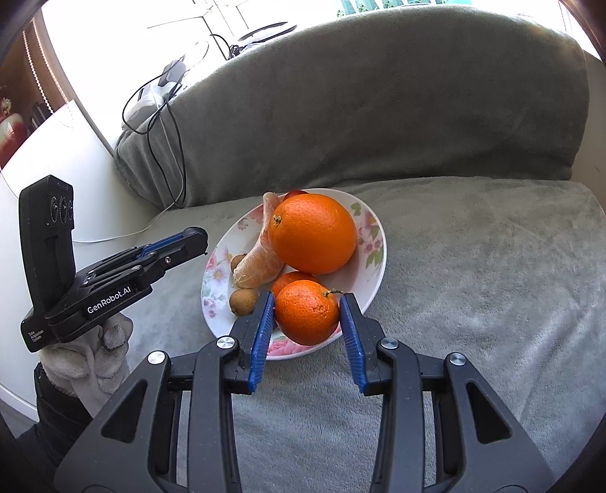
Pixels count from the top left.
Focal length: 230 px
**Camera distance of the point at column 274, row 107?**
approx. 0.244 m

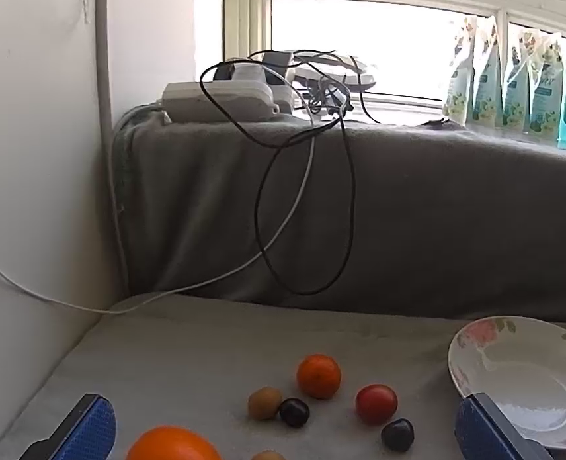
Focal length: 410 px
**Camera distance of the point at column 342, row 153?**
approx. 0.399 m

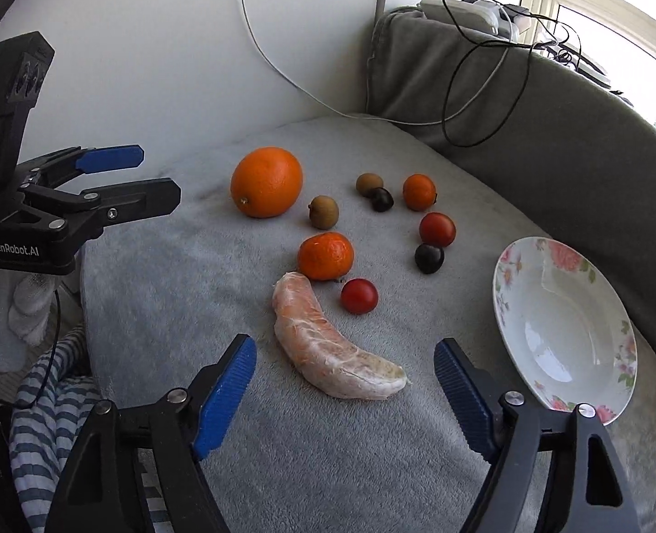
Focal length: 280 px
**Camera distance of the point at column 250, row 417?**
approx. 0.147 m

